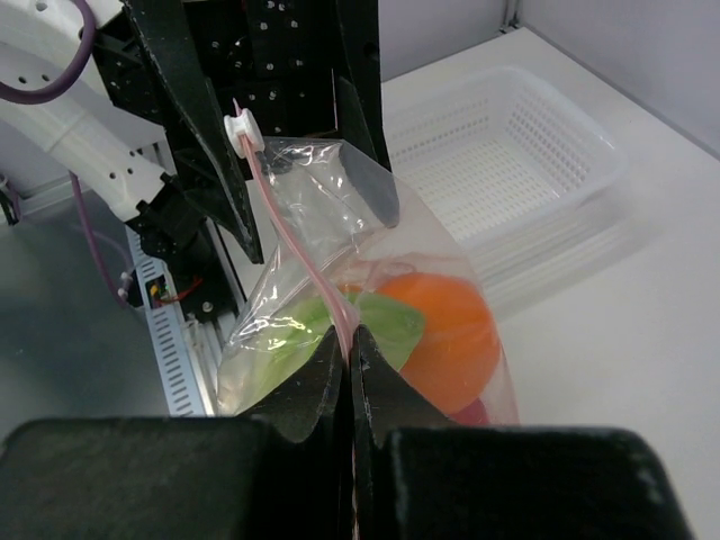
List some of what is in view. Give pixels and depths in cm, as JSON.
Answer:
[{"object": "basket", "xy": [506, 158], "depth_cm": 67.7}, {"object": "white slider", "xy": [243, 129], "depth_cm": 16.5}]

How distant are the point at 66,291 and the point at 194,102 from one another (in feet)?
1.952

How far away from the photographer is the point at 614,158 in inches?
20.88

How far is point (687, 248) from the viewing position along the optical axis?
1.855 feet

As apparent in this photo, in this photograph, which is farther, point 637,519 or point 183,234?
point 183,234

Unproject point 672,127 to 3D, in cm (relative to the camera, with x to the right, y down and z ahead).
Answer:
(49.0, -23.0, 68.4)

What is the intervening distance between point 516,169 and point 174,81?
58.3cm

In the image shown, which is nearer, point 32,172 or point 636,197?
point 636,197

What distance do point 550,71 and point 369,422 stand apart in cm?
88.5

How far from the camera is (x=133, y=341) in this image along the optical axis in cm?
58.2

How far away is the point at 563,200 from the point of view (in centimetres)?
50.3

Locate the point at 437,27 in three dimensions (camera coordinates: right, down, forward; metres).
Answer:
(0.152, -0.484, 0.859)

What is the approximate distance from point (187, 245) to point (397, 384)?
515 millimetres

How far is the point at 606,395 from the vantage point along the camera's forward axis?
479 millimetres

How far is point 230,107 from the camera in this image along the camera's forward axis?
0.215 metres

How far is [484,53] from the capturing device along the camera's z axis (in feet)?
2.761

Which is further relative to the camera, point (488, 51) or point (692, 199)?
point (488, 51)

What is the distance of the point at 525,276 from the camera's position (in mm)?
569
